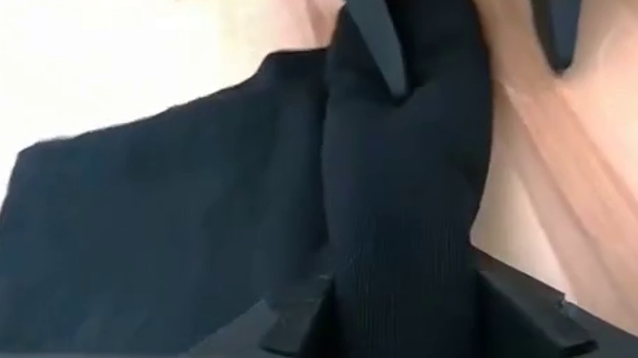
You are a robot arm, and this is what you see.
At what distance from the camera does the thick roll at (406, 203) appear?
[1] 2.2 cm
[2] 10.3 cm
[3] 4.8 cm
2
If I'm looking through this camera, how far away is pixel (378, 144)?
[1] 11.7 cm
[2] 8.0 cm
1
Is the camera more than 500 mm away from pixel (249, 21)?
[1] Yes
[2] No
2
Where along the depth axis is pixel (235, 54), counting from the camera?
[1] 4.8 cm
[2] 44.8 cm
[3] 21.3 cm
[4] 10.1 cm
3
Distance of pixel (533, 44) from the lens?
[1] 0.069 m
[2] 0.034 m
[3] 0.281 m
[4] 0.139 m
4
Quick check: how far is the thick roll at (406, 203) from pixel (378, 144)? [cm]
2.1 cm
